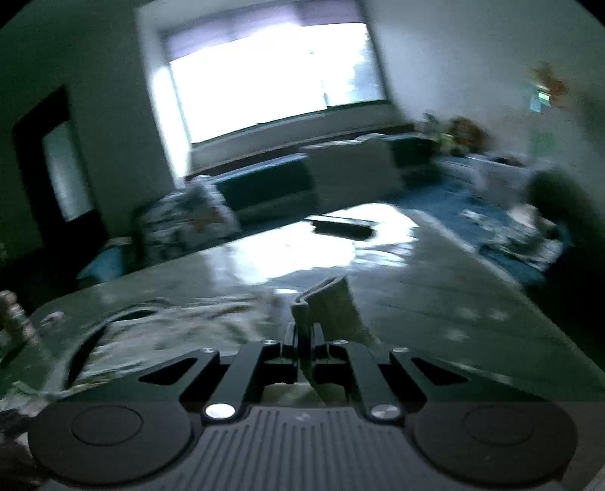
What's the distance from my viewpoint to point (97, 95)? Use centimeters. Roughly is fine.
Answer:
approximately 150 cm
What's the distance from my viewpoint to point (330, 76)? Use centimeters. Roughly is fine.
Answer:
approximately 236 cm
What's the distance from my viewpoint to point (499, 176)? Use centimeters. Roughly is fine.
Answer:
approximately 108 cm
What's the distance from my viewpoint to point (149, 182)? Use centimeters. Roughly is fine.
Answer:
approximately 189 cm
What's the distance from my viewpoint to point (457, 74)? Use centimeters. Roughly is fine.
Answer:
approximately 134 cm
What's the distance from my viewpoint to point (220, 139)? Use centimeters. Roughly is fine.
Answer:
approximately 241 cm
